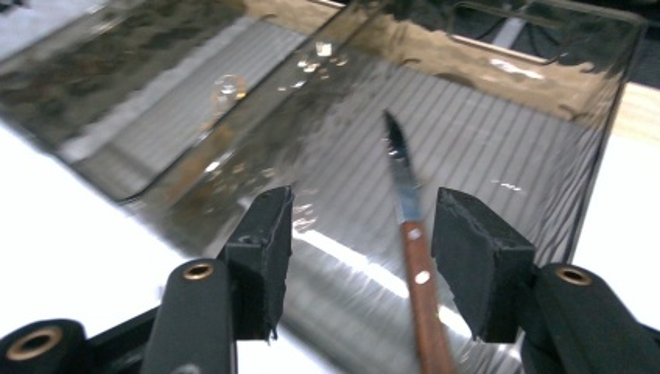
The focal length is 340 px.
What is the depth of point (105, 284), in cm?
21.8
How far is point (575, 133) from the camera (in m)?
0.241
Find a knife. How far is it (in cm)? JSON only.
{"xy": [433, 354], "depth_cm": 17.8}
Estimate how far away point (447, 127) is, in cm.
26.6
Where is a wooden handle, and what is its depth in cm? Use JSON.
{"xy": [417, 267], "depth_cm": 20.2}
